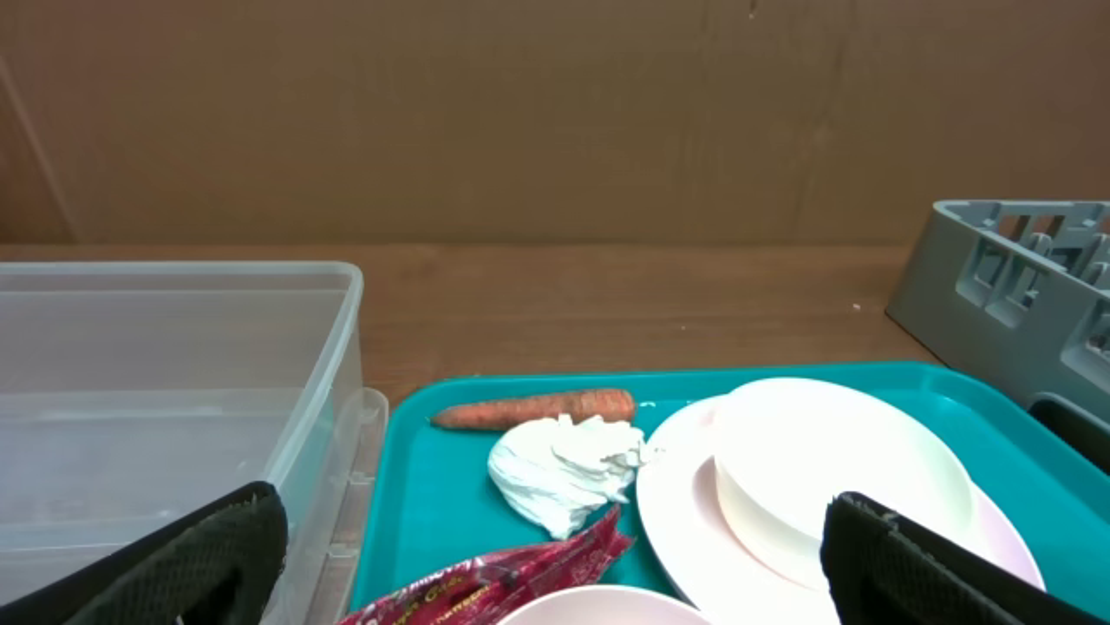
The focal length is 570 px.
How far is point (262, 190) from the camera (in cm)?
56.9
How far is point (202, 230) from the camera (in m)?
0.587
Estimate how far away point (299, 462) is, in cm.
20.7
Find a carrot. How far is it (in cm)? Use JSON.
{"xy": [491, 415], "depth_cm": 34.9}
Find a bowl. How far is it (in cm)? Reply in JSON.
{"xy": [816, 441], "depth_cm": 28.7}
